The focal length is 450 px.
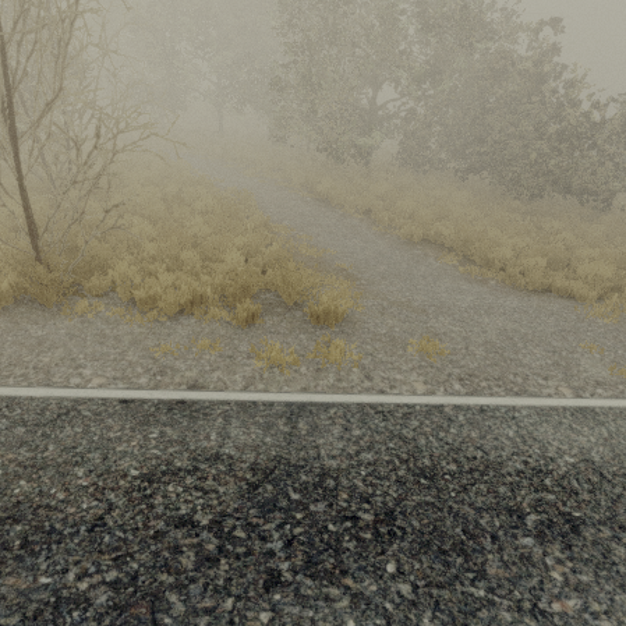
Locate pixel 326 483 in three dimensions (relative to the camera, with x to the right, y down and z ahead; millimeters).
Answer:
(112, 1492, 3920)

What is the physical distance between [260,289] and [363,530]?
17.7ft

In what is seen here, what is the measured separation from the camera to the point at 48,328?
608cm

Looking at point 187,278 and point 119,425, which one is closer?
point 119,425

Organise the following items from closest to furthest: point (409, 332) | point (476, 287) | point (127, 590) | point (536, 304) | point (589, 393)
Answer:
point (127, 590) < point (589, 393) < point (409, 332) < point (536, 304) < point (476, 287)

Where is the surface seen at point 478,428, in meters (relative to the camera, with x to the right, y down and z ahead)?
(1.77, 1.25, 4.93)

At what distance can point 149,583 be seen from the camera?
289cm

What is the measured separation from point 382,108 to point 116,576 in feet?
73.7

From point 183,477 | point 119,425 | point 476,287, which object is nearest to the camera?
point 183,477

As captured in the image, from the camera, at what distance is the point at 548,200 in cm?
1824

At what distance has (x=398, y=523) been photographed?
11.9 feet

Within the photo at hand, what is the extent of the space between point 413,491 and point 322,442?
3.08 feet

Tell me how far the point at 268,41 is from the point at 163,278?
91.5 feet

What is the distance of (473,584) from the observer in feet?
10.6

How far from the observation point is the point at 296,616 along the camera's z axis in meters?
2.84

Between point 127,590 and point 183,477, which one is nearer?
point 127,590

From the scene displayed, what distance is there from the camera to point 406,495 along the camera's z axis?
390 centimetres

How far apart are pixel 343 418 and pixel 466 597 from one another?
2004 mm

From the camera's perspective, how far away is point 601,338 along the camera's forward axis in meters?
7.83

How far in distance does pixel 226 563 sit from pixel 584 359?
627 cm

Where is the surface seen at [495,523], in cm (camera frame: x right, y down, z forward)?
(148, 172, 375)

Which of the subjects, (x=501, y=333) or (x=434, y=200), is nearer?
(x=501, y=333)

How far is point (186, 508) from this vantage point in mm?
3481
